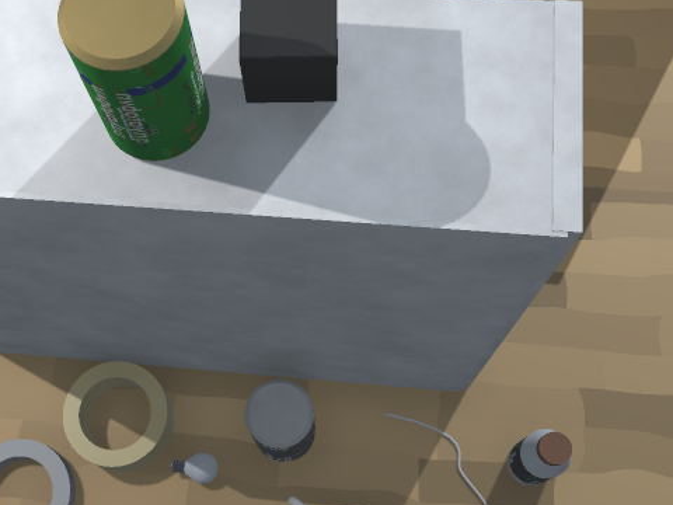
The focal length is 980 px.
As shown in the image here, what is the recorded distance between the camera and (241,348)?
948 mm

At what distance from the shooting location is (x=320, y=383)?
3.493ft

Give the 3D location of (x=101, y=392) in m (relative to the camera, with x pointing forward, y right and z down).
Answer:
(1.050, -0.255, 0.152)

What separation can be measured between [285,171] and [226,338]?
1.140 feet

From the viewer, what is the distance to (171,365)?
1.059 meters

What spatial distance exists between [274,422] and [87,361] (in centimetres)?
26.1

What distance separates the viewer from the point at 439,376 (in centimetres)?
99.6

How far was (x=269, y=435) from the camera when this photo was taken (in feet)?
3.037

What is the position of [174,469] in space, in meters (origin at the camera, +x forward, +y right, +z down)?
(1.015, -0.169, 0.226)

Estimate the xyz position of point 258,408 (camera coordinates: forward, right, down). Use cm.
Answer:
(93.3, -7.4, 14.9)

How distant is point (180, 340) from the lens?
0.936 m

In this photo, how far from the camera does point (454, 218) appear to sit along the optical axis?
23.25 inches

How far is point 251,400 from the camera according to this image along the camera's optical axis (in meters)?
0.936

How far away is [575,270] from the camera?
1108 millimetres

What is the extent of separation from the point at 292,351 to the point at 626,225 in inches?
16.77
